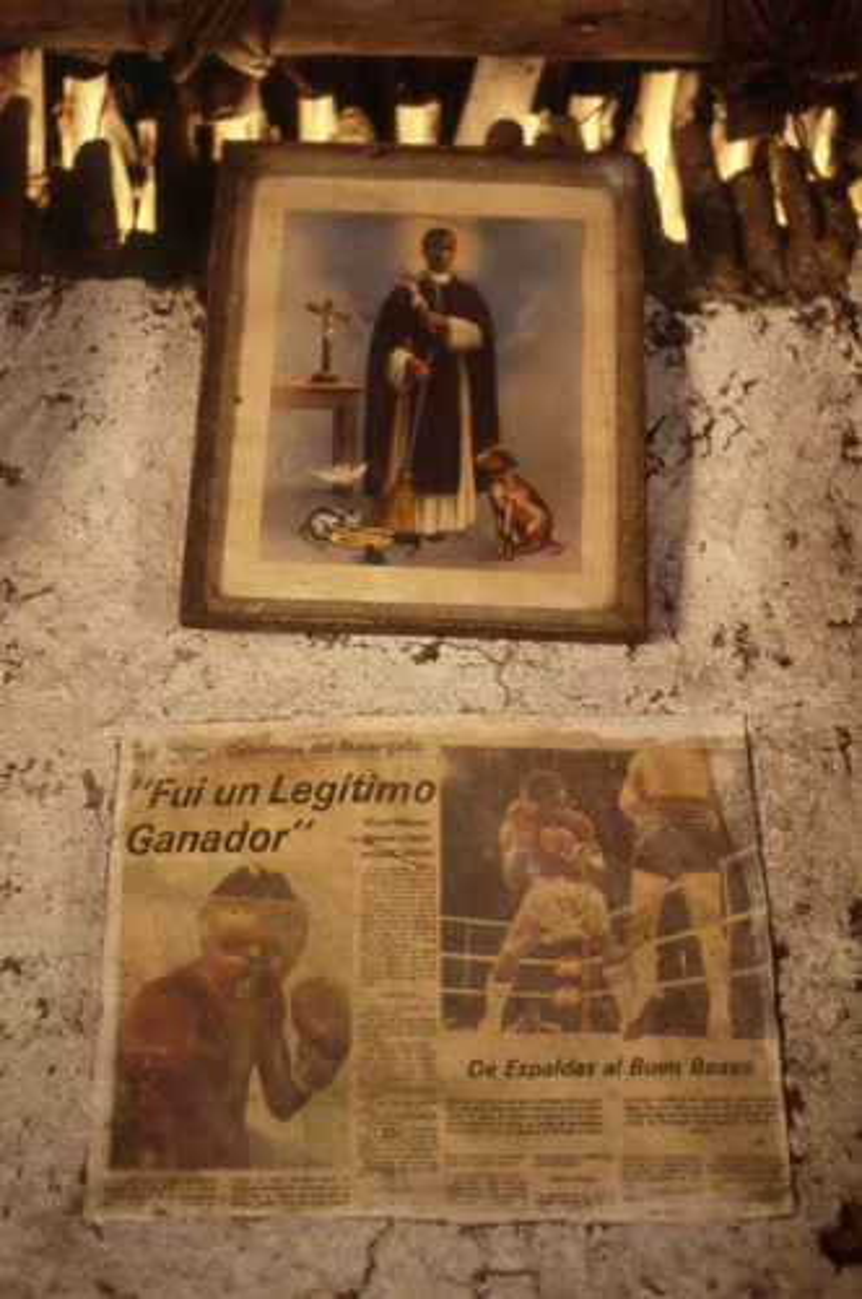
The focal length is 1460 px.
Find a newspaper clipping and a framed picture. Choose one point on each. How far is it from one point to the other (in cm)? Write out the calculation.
Newspaper clipping: at (440, 972), depth ≈ 71.3 cm
Framed picture: at (421, 396), depth ≈ 78.5 cm
Offset across the image ≈ 29.4 cm
Depth offset = 78.5 - 71.3 = 7.2 cm
Straight-line distance = √(offset across the image² + depth offset²) = √(29.4² + 7.2²) = 30.3 cm
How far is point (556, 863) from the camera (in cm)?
72.7
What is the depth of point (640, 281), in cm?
79.6
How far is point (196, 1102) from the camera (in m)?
0.70
